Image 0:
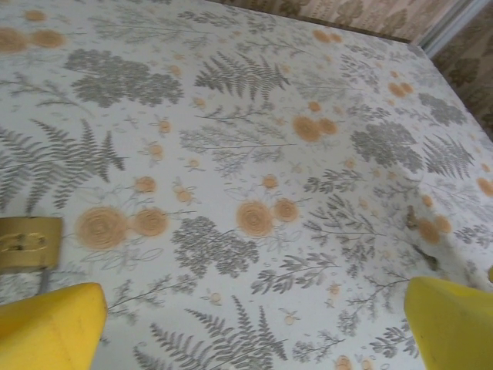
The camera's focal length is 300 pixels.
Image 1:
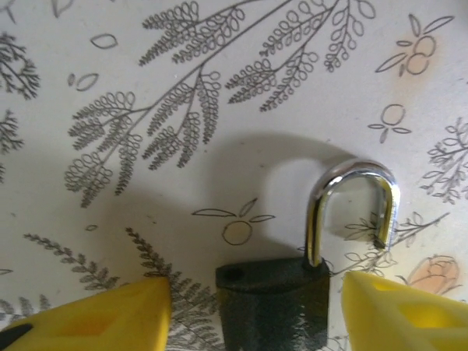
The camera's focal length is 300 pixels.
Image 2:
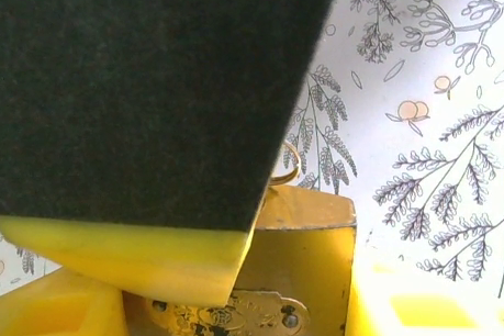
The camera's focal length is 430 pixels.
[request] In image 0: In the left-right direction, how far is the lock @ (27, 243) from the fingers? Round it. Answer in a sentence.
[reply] With respect to the gripper tips, the lateral displacement of the lock @ (27, 243) is 17 cm to the left.
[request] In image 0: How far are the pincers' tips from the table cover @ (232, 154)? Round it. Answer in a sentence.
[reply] The Euclidean distance from the gripper fingertips to the table cover @ (232, 154) is 27 cm.
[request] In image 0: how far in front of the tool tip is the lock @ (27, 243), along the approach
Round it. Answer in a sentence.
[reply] Along the tool axis, the lock @ (27, 243) sits beyond the tool tip by 11 cm.
